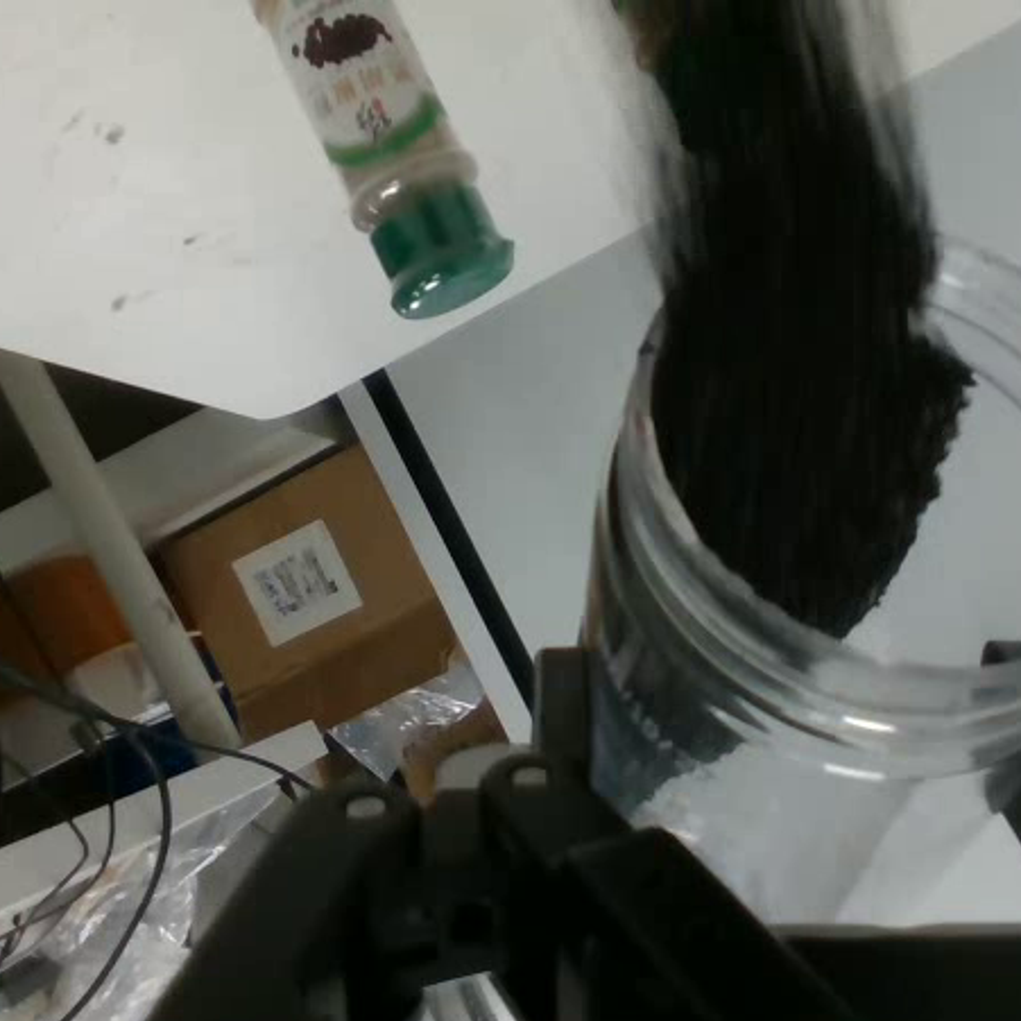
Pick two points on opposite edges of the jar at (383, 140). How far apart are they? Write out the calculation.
Actual span ≈ 3.3 cm
Endpoints: (333, 164), (444, 112)
Span in the image = √((444 - 333)² + (164 - 112)²) = 123 px
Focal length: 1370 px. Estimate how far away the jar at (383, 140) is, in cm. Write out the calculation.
Distance = focal length × actual span / span in the image = 1370 × 3.3 / 123 = 36.8 cm
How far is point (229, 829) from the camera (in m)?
1.015
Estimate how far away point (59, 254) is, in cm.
48.1
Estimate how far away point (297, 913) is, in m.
0.119
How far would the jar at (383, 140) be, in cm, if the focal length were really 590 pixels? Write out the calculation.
Distance = focal length × actual span / span in the image = 590 × 3.3 / 123 = 15.8 cm
